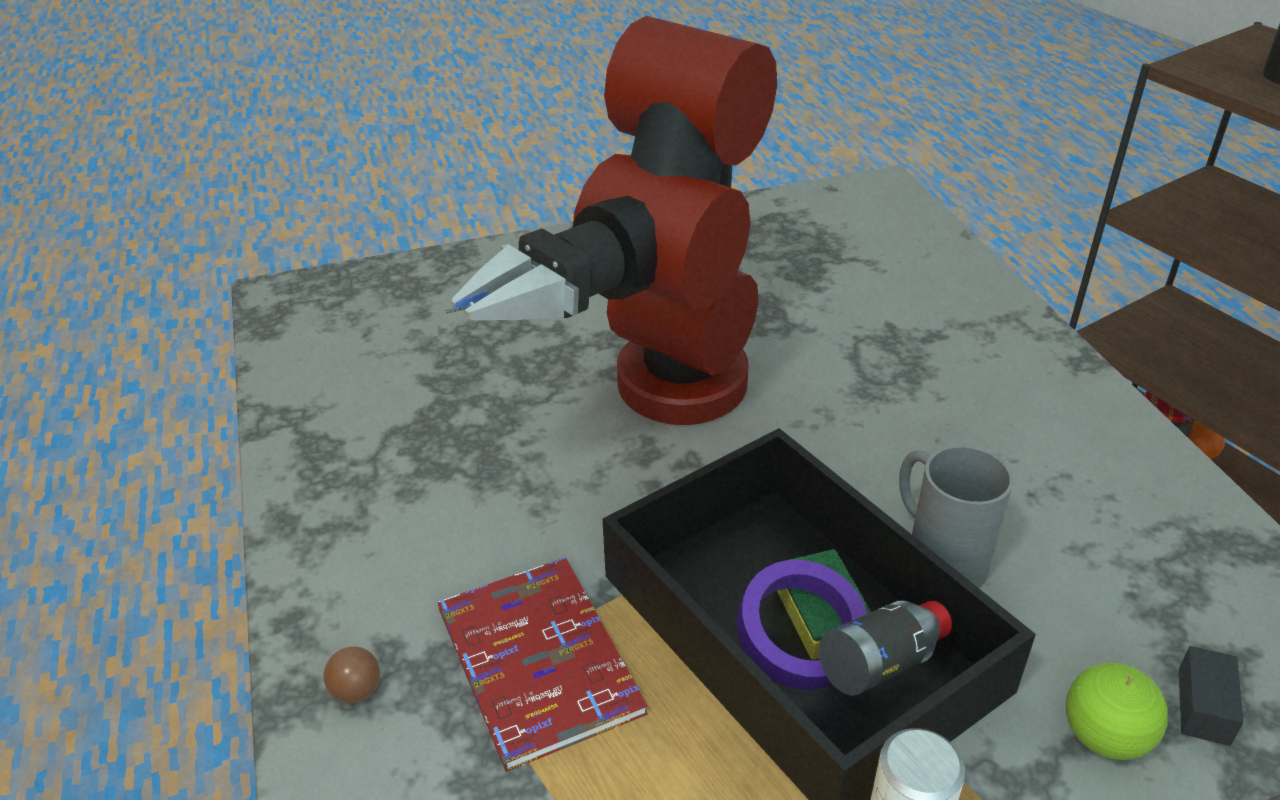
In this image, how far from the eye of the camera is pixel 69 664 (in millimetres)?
1884

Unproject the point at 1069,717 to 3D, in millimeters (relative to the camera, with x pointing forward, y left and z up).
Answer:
(849, -328, -243)

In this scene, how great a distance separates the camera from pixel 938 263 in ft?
4.574

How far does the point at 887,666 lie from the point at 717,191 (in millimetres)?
403

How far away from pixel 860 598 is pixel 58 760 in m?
1.433

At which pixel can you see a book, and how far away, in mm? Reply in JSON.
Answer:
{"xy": [540, 663], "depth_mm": 918}

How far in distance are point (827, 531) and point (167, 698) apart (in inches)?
51.01

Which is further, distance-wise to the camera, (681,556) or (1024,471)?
(1024,471)

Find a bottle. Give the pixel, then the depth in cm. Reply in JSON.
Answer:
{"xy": [882, 644], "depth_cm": 82.1}

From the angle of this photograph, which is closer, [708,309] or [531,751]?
[531,751]

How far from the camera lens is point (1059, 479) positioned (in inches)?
42.98

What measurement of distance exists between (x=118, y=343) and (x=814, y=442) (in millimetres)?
2022

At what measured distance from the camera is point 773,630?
951mm

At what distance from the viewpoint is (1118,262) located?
2781 millimetres

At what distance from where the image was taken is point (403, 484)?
1103 millimetres

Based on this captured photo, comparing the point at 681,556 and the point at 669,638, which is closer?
the point at 669,638

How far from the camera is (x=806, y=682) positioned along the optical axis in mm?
863

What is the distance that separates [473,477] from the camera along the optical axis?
1109mm

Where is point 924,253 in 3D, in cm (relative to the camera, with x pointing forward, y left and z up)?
(141.3, -36.2, 18.6)
